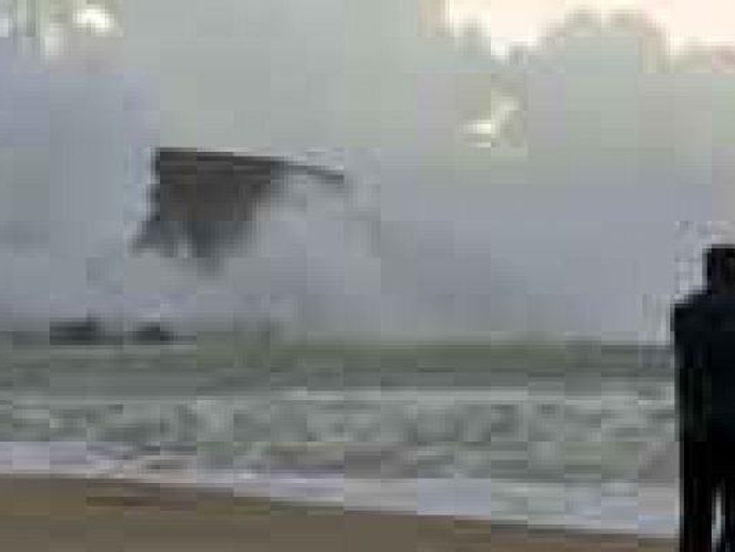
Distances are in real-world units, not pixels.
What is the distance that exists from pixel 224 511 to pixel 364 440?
11810mm

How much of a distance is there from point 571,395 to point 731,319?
105ft

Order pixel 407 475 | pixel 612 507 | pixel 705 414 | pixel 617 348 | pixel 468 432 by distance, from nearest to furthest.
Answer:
pixel 705 414 < pixel 612 507 < pixel 407 475 < pixel 468 432 < pixel 617 348

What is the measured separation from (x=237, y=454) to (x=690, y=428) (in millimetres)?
16564

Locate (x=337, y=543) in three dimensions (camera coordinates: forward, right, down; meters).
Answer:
(13.12, -0.17, 1.47)

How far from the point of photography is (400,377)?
50.8m

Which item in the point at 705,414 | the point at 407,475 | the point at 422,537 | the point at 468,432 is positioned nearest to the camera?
the point at 705,414

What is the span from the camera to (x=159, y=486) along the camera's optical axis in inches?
714

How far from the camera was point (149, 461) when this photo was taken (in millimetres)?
23632

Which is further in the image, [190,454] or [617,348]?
[617,348]

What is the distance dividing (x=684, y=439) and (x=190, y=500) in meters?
7.57

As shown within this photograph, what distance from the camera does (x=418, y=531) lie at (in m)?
13.9

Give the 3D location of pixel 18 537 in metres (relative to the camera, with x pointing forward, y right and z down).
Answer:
(13.12, -1.93, 1.44)

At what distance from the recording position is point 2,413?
1338 inches

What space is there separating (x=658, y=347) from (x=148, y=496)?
57830 mm

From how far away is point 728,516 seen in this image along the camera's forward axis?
917 centimetres

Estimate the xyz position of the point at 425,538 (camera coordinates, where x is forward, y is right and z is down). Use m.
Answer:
(13.39, 0.33, 1.48)

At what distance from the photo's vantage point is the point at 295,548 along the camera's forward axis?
12.8m

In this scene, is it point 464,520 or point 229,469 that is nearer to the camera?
point 464,520

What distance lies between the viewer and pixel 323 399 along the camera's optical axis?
40.7 metres

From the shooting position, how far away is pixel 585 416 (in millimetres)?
33539

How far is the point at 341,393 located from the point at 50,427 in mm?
12274
